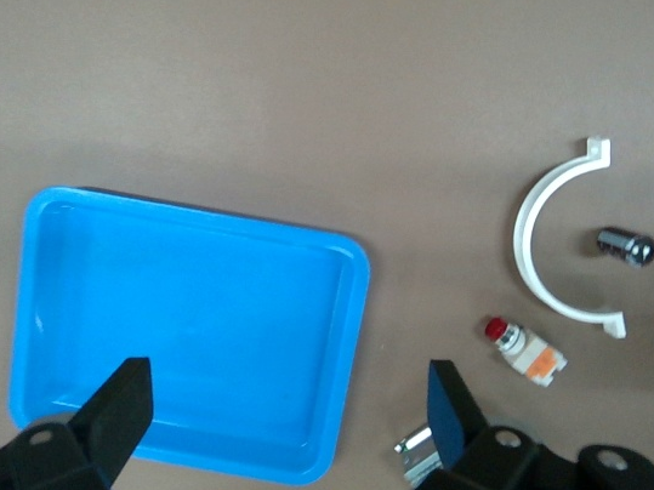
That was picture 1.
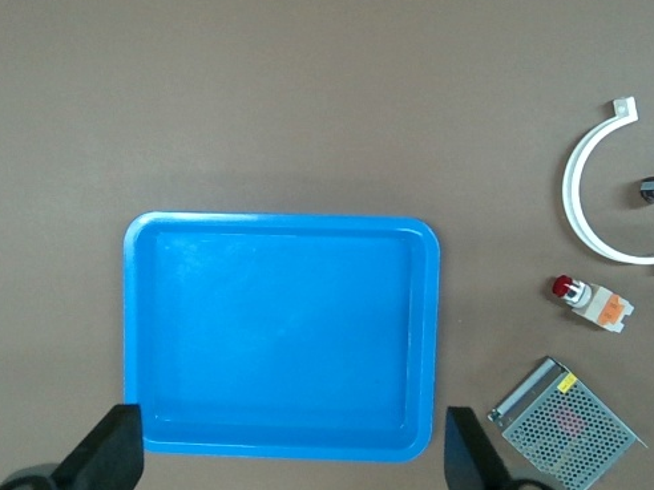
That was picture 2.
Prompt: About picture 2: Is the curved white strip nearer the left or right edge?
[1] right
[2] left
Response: 1

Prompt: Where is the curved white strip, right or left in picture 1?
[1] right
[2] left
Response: 1

